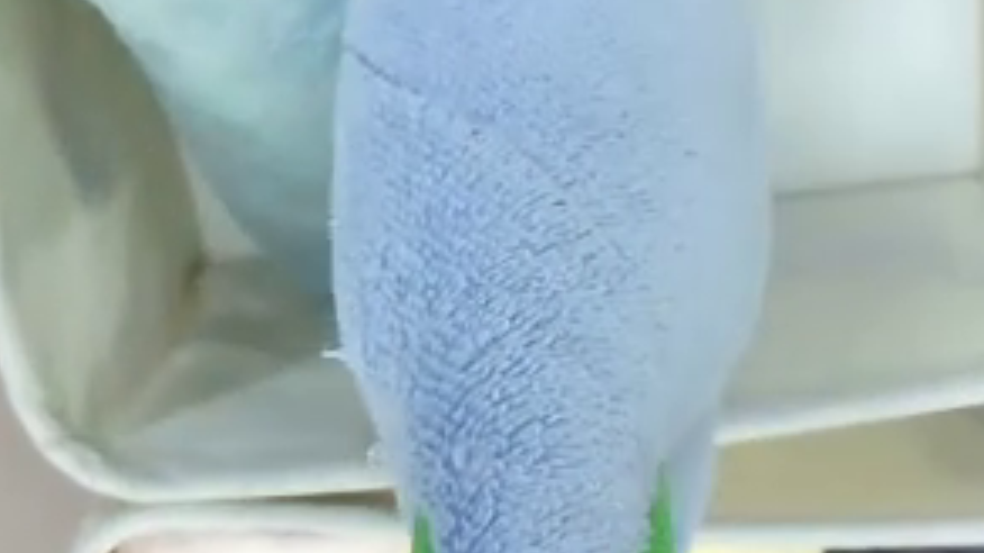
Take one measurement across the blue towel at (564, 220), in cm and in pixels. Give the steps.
Real span ≈ 5.7 cm
Edge pixels: (335, 220), (766, 220)
Span in the image = 766 − 335 = 431 px
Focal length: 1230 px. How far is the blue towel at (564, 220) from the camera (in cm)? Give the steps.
Depth = focal length × real span ÷ span in the image = 1230 × 5.7 ÷ 431 = 16.3 cm
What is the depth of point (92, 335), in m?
0.27
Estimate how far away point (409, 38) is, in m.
0.16
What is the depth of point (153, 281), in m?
0.32
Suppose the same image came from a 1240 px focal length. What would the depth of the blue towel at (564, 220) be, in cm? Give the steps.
Depth = focal length × real span ÷ span in the image = 1240 × 5.7 ÷ 431 = 16.4 cm
